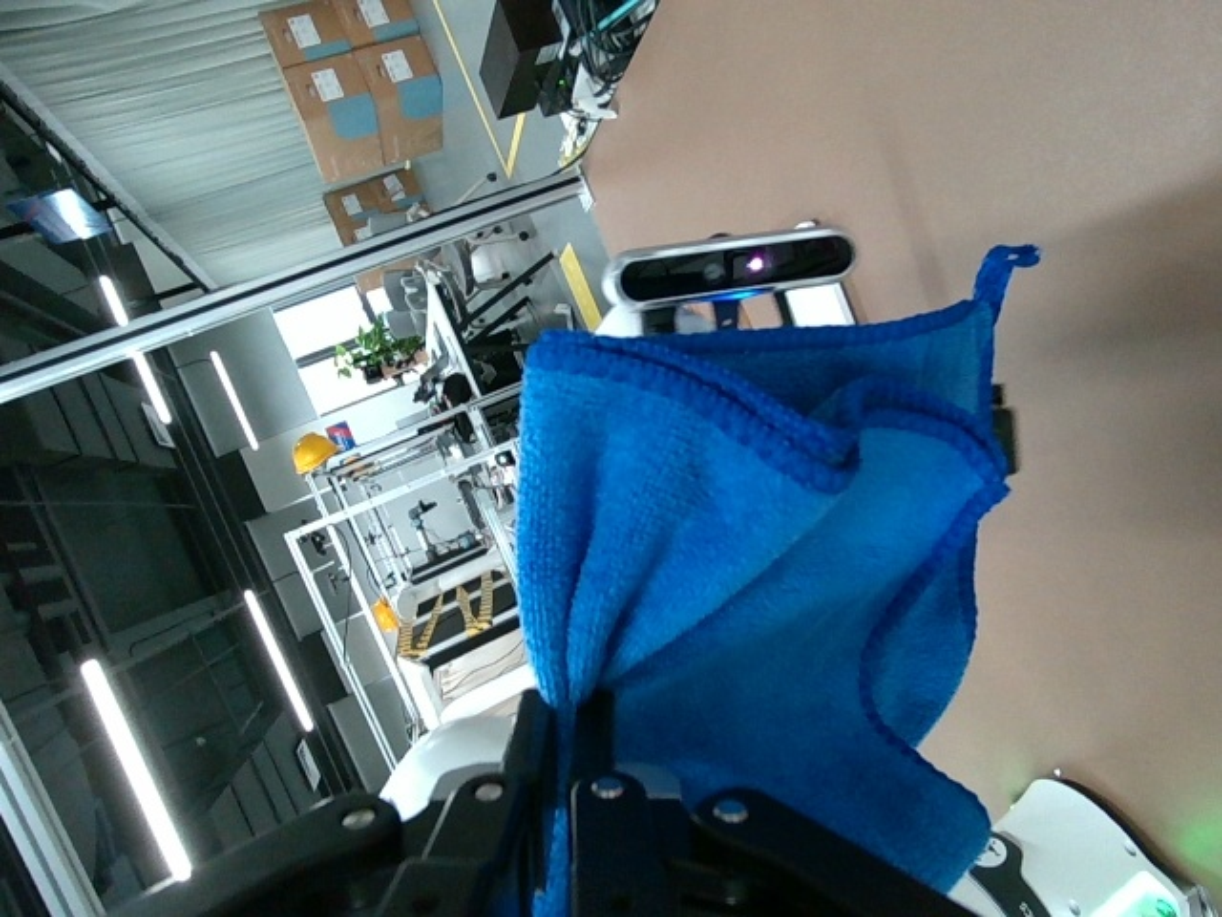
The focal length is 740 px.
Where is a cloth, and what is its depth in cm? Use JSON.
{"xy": [764, 556], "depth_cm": 15.0}
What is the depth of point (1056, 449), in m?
0.589
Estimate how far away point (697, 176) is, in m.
0.941
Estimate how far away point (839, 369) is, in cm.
15.7
